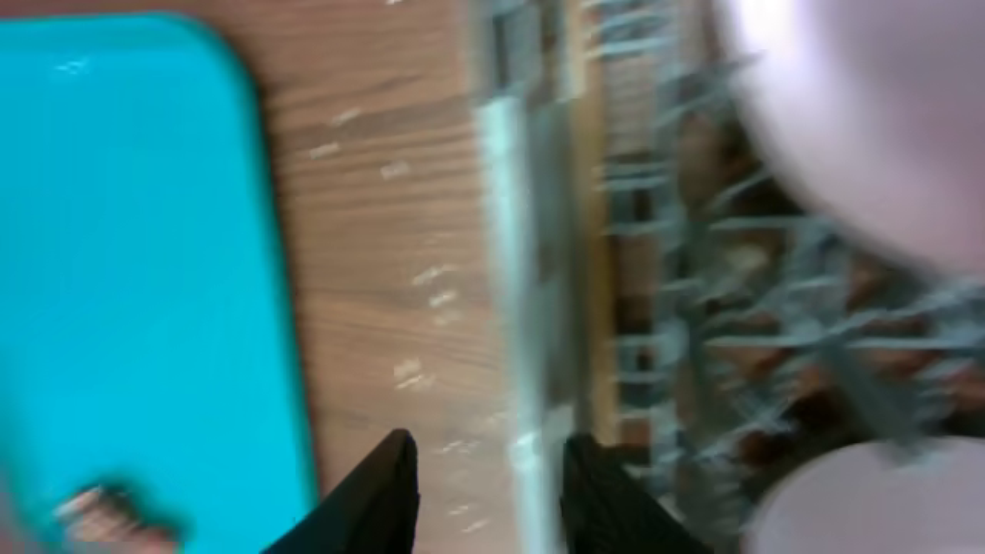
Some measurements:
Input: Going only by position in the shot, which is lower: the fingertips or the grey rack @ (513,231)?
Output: the fingertips
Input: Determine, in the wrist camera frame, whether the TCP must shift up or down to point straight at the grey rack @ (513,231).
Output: up
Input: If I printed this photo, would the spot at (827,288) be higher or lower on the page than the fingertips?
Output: higher
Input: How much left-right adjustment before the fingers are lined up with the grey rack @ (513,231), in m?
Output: right 0.007 metres
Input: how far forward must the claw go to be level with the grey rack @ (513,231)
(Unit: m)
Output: 0.059 metres
